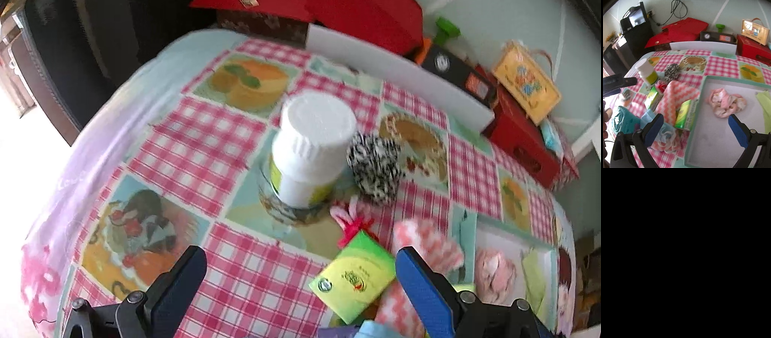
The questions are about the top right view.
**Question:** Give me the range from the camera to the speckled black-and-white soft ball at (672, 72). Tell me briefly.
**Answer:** Approximately 26.3 cm.

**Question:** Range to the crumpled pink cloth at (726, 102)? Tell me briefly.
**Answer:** 15.1 cm or so.

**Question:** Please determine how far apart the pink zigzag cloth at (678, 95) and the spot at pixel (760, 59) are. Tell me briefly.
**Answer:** Around 48.6 cm, point to point.

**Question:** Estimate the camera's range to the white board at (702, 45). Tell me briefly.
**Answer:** Roughly 39.5 cm from the viewpoint.

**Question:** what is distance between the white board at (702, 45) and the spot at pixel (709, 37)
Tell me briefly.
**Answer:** approx 6.0 cm

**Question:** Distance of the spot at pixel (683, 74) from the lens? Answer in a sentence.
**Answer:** It's roughly 28.7 cm from the lens.

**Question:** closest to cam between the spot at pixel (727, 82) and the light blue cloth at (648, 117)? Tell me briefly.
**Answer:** The light blue cloth at (648, 117), it seems.

